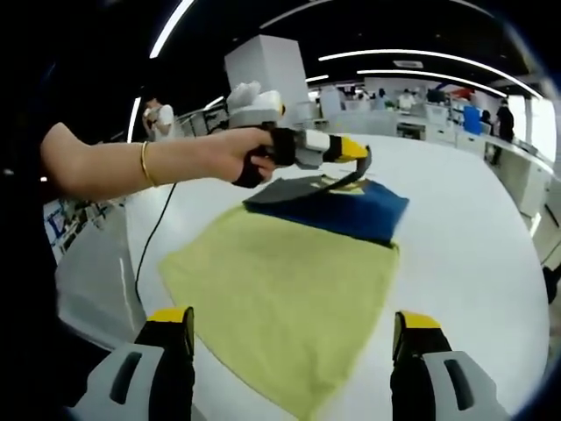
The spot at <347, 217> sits 30.9cm from the camera.
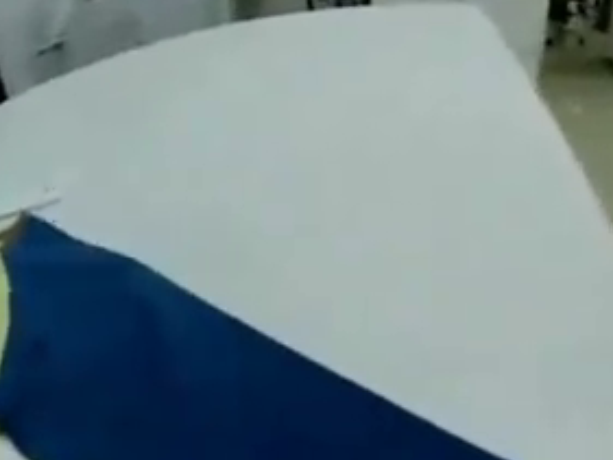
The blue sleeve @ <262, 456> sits 16.3cm from the camera.
